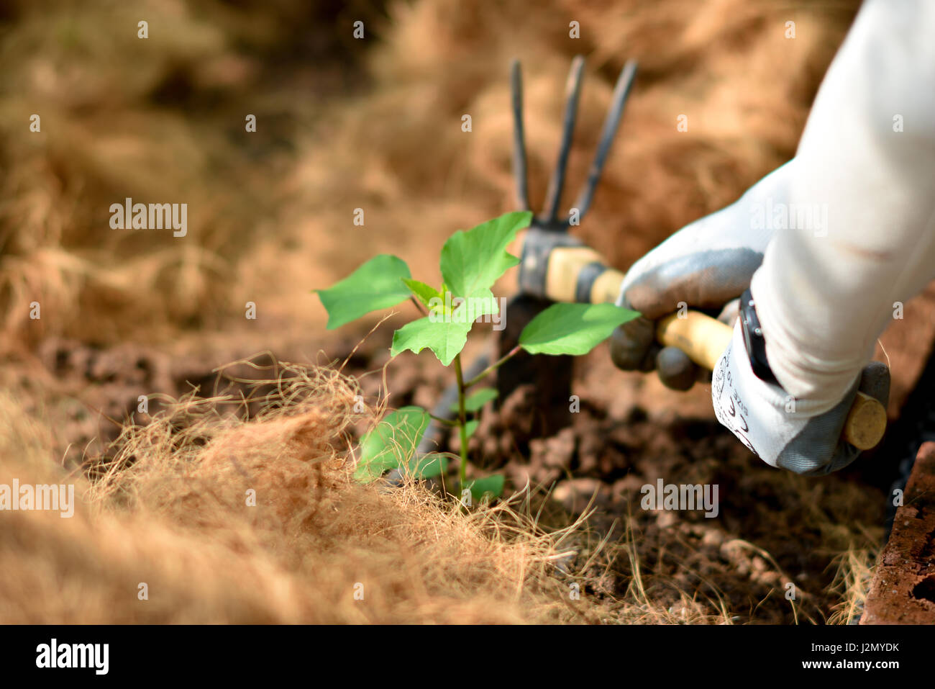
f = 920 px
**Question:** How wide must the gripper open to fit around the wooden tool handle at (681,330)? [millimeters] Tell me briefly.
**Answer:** The wooden tool handle at (681,330) measures 25 millimetres across.

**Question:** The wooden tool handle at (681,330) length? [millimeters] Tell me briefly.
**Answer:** From one end to the other, the wooden tool handle at (681,330) is roughly 240 millimetres.

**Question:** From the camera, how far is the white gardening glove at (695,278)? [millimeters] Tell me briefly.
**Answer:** The white gardening glove at (695,278) has a depth from the camera of 564 millimetres.

